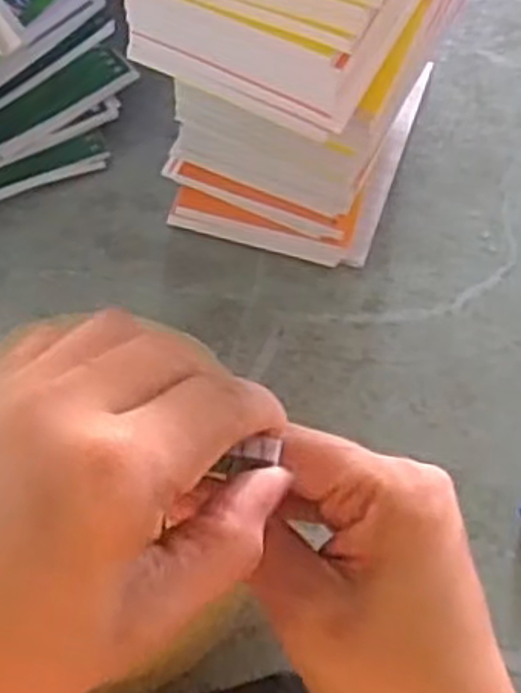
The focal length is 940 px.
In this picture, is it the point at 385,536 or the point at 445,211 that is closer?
the point at 385,536

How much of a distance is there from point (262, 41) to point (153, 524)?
0.164 metres

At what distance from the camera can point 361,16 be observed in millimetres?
271

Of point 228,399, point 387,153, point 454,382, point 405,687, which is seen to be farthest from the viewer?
point 387,153

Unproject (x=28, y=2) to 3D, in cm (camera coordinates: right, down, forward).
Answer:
(-10.9, -16.1, 42.0)

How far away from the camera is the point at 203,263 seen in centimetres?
42.5

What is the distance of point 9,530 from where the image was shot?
0.195 metres

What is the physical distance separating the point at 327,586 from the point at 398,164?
0.254 metres

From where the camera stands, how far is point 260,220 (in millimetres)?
419

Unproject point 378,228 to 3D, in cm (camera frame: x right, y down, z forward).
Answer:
(5.5, -5.6, 44.0)

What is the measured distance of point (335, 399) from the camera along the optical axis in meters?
0.399

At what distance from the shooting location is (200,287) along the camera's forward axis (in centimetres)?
42.0

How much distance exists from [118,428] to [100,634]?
0.043 m

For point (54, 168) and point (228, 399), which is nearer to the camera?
point (228, 399)

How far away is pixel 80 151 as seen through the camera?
1.449 ft

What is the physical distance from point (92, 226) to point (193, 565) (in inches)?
9.47

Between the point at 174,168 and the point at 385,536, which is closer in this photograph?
the point at 385,536

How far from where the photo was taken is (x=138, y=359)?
23.0 cm

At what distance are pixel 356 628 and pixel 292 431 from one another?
0.053m

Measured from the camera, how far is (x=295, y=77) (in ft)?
0.976

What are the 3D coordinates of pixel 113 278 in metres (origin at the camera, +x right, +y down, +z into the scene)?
(-0.067, -0.031, 0.421)

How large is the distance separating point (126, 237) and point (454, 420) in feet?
0.548

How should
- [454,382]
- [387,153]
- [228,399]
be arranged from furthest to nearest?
[387,153] > [454,382] > [228,399]
